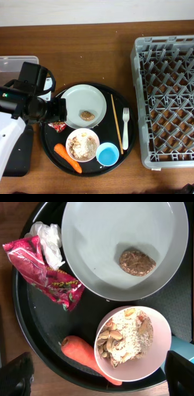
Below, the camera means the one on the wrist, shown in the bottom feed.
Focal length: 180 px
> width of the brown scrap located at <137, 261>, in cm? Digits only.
4.9
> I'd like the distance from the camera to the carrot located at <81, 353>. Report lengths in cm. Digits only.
25.7
